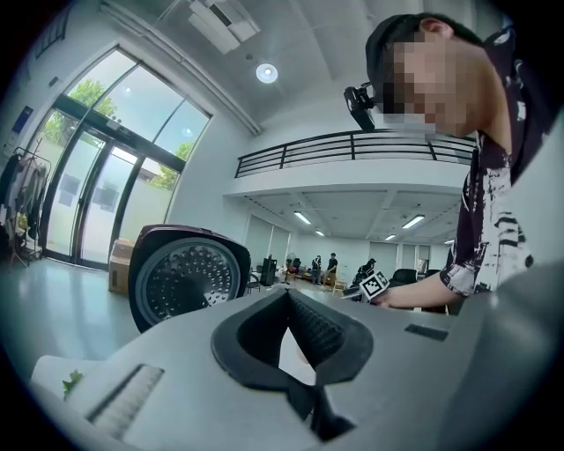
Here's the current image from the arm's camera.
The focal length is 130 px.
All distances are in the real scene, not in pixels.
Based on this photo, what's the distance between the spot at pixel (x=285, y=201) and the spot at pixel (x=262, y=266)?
280.6 cm
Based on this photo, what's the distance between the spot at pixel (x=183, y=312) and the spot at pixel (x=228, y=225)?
376.9 cm
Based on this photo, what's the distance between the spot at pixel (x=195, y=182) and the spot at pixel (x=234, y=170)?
129.7 cm
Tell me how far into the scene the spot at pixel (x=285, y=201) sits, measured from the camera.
394.1 cm
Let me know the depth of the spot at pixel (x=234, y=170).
372.4 cm
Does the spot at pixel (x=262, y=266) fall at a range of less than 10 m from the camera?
yes
